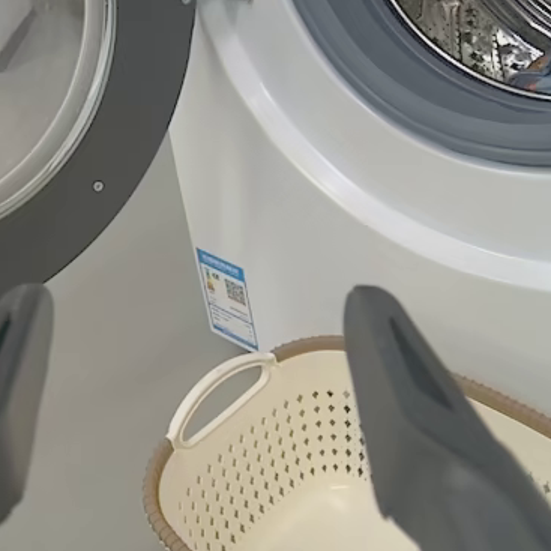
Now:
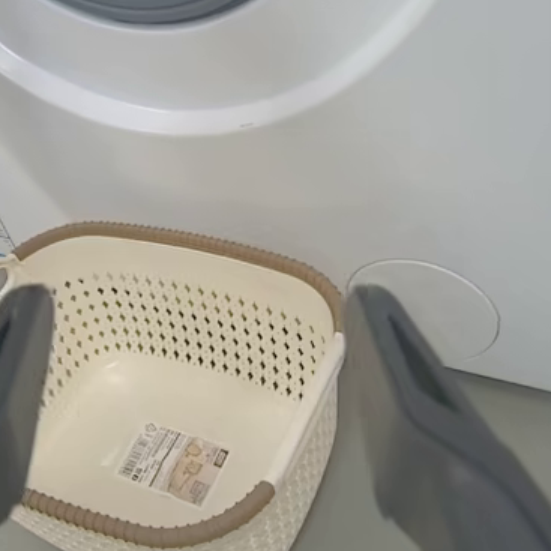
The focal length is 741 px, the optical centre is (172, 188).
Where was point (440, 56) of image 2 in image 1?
out of view
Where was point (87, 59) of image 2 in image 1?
[399, 176]
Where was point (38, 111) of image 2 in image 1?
[328, 214]
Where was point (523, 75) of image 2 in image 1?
out of view
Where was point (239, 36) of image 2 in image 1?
out of view
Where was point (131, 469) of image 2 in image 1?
out of view
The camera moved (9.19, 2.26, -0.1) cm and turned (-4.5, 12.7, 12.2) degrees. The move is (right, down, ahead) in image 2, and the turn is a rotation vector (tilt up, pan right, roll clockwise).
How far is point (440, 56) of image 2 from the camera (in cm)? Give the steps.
Match in image 1: out of view, so can't triangulate
Depth ≈ 38.0 cm
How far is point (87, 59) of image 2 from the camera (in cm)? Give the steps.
Match in image 1: (399, 176)
Lens distortion: small
Without the rotation = (399, 176) rotated by (4.5, -12.7, -12.2) degrees = (217, 90)
Shift in x = 217 - 87 = 130 px
Pixels from centre = 217 - 172 = 45 px
Depth = (focal length · move right - pixels from centre · move ahead) / shift = (741 · 9.19 - 45 · (-0.1)) / 130 = (6809.79 - (-4.5)) / 130 = 6814.29 / 130 = 52.4 cm
